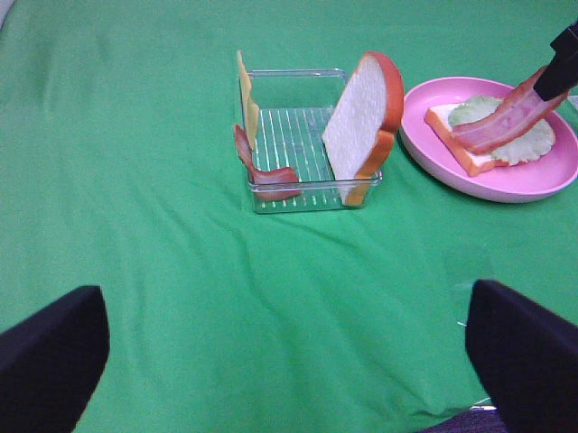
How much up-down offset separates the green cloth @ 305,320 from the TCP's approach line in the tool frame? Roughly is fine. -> 166 mm down
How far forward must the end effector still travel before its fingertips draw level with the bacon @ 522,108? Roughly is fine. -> approximately 360 mm
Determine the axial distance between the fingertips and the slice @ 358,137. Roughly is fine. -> approximately 332 mm
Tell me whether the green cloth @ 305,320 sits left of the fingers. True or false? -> false
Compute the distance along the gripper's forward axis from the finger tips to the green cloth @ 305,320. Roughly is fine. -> approximately 223 mm
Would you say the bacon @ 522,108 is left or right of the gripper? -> right
